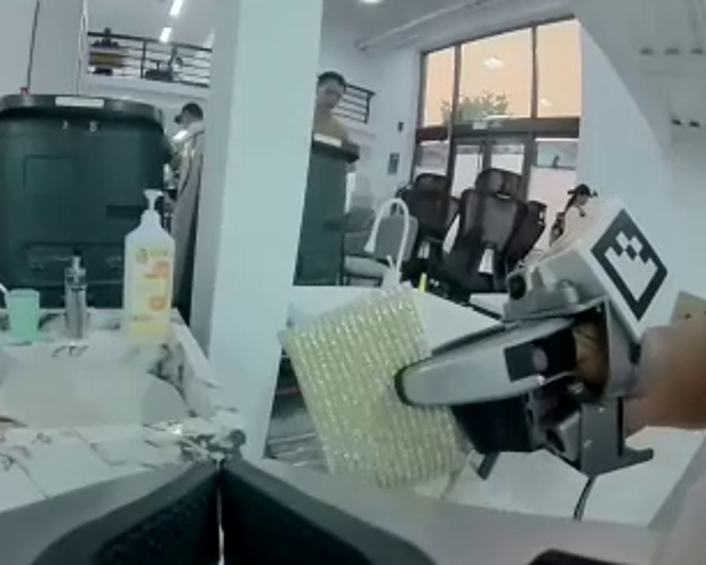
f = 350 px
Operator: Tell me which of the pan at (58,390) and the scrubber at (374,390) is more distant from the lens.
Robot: pan
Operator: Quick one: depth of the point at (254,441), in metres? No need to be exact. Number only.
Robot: 1.00
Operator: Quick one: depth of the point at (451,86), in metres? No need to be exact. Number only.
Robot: 6.90
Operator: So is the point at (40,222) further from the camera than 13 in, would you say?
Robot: yes
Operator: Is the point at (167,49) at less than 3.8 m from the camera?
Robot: no
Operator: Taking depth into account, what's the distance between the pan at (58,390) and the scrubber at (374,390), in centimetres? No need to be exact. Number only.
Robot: 60
